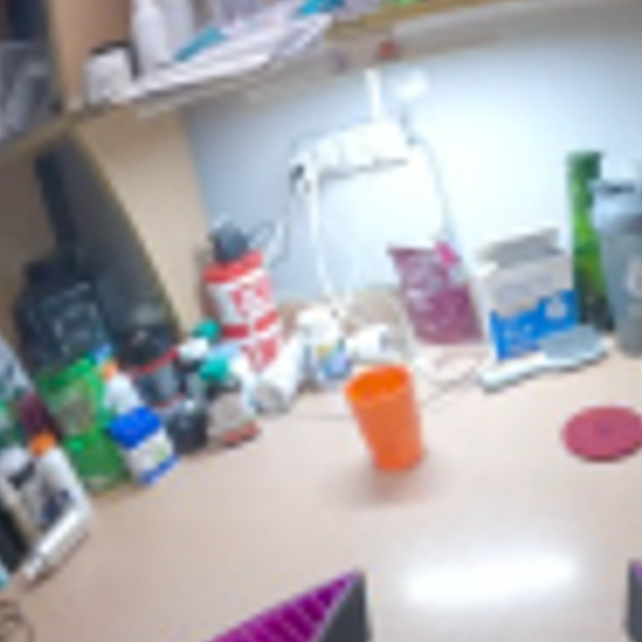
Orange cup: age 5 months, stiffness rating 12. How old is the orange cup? The orange cup is 5 months old.
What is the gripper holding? Nothing
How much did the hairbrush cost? Can't tell from the photo
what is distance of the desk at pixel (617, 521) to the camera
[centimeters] roughly 45.8 centimeters
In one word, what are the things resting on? Desk
